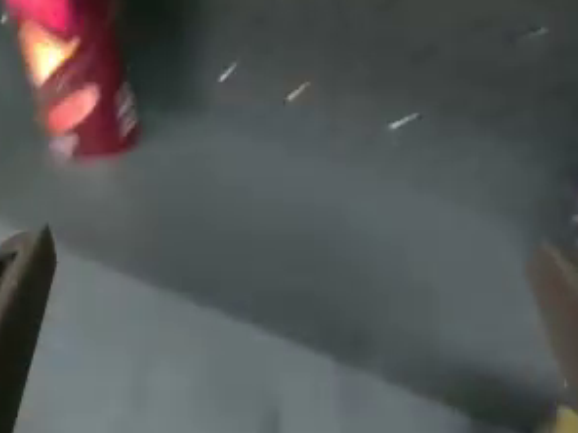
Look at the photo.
Q: am i right that the point at 88,301 is further from camera than the point at 4,86
A: No.
Q: Is the point at 266,383 at a shallower depth than the point at 561,213?
A: Yes.
Q: I'd like the distance from the camera to the point at 496,402.
A: About 33.6 centimeters.
Q: Less than 60 centimeters between the lens and the point at 434,34?
A: Yes.
Q: How far is the point at 260,307 from me, looking through this camera?
A: About 37.1 centimeters.
Q: Quick check: how far is the point at 561,213 from the point at 496,402?
A: About 14.6 centimeters.
